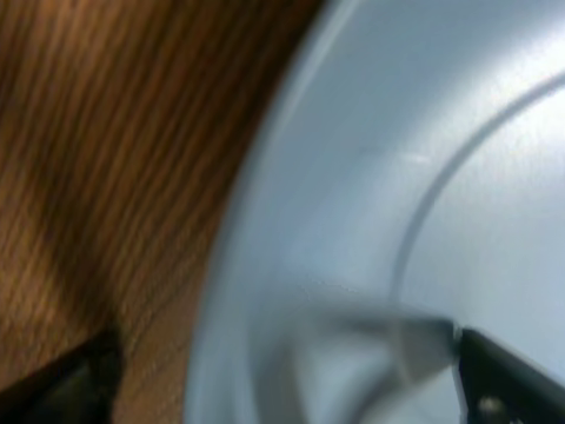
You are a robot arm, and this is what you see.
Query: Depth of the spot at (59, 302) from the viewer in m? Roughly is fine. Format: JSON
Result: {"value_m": 0.09}
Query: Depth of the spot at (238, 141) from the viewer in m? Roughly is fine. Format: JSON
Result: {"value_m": 0.08}
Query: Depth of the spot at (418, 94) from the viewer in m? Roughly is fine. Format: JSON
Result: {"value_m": 0.08}
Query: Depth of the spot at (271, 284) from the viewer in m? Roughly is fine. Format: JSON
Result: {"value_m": 0.09}
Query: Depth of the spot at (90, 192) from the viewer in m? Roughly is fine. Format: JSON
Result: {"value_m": 0.09}
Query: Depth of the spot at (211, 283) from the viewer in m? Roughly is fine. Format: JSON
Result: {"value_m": 0.09}
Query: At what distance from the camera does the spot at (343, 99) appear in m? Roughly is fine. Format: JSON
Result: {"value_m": 0.08}
